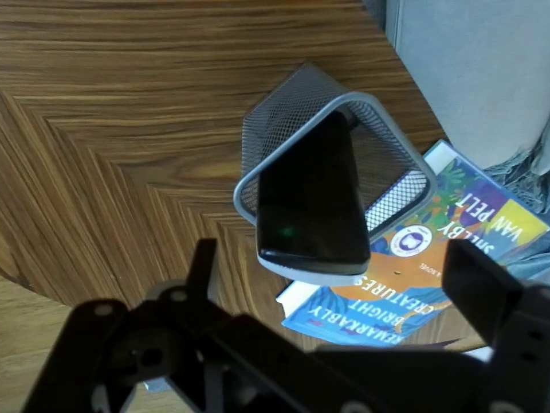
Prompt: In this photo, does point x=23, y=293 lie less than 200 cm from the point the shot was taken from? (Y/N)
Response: Y

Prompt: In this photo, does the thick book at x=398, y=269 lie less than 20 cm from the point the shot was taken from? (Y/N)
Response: N

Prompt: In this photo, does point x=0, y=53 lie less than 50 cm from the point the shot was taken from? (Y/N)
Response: Y

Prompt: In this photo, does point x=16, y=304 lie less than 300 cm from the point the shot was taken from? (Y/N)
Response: Y

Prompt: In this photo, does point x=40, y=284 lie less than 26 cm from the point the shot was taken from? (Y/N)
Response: N

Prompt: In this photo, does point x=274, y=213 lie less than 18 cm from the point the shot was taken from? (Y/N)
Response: N

